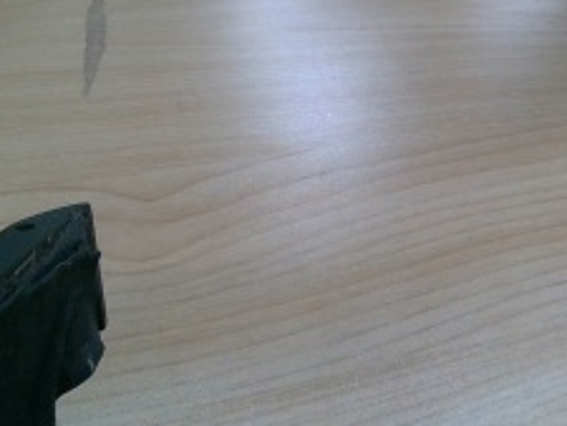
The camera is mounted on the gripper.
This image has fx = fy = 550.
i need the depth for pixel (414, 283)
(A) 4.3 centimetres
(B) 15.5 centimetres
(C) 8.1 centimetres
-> (B)
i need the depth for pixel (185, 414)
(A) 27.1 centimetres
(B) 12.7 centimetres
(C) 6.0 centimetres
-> (B)
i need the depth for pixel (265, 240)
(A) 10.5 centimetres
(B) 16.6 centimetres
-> (B)
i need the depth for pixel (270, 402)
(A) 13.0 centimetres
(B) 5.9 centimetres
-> (A)
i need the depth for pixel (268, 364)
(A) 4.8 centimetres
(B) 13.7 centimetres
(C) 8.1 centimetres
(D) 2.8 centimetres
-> (B)
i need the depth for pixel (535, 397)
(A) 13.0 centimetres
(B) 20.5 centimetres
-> (A)
